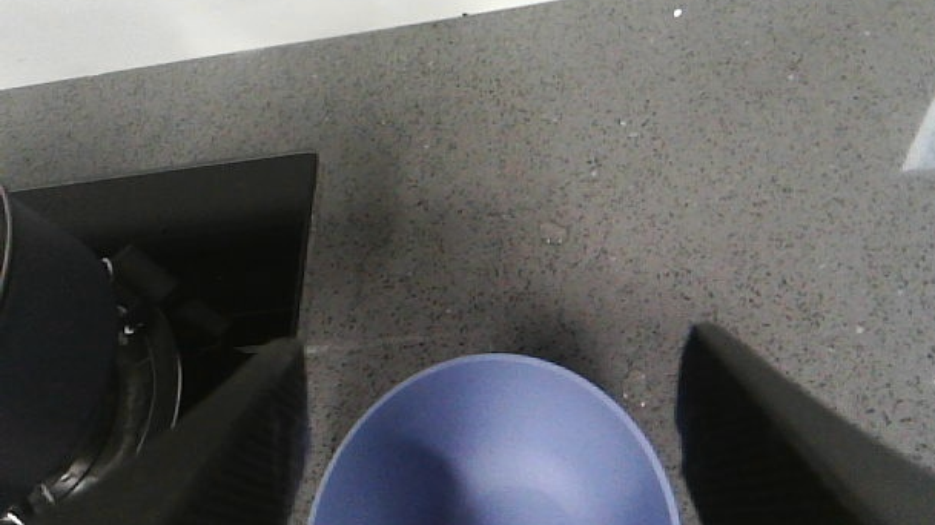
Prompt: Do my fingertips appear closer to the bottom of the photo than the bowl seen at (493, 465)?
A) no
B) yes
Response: A)

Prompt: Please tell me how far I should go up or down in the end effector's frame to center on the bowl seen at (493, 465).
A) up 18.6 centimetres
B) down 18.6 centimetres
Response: B)

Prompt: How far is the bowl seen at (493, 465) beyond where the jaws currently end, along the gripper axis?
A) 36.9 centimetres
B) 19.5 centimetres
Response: B)

